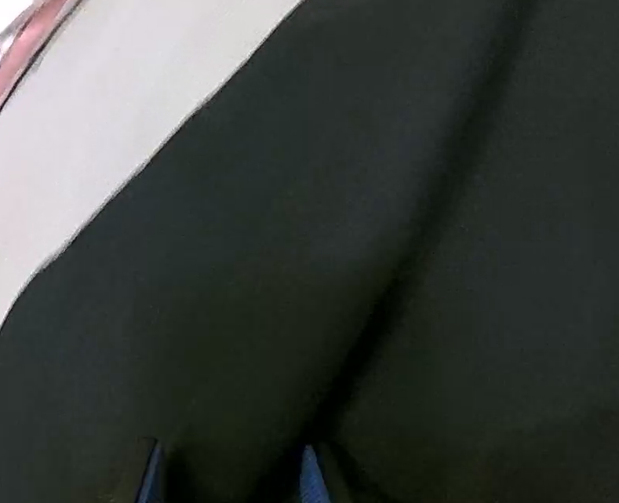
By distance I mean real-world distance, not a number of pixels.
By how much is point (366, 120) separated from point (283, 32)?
6.3 centimetres

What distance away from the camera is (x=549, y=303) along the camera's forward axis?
9.8 cm

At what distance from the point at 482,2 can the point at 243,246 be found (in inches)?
4.08

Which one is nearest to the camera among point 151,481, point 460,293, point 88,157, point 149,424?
point 151,481

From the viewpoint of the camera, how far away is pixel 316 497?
90 mm

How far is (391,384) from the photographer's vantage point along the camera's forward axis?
108mm

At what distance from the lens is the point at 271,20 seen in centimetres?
18.2

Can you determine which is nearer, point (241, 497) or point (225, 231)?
point (241, 497)

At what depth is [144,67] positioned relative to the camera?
0.750 feet

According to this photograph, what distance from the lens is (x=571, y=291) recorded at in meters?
0.10

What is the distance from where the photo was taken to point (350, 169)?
5.05 inches

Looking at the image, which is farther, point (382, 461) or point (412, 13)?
point (412, 13)

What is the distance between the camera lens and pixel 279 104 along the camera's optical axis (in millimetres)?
155

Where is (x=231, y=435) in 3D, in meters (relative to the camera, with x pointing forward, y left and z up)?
(0.115, 0.019, -0.046)

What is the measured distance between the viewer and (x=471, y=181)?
11.7cm

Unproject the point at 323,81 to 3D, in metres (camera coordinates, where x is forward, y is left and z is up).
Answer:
(0.149, -0.006, 0.054)

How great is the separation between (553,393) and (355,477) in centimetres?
4.6

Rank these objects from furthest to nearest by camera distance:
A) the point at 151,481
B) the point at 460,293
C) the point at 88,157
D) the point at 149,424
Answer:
the point at 88,157 > the point at 149,424 > the point at 460,293 > the point at 151,481

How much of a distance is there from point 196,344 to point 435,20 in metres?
0.12

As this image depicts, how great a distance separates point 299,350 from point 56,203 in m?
0.18

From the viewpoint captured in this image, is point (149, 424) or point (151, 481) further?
point (149, 424)

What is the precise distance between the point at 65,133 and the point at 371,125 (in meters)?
0.21

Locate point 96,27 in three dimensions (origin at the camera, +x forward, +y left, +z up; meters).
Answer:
(0.302, 0.144, 0.168)
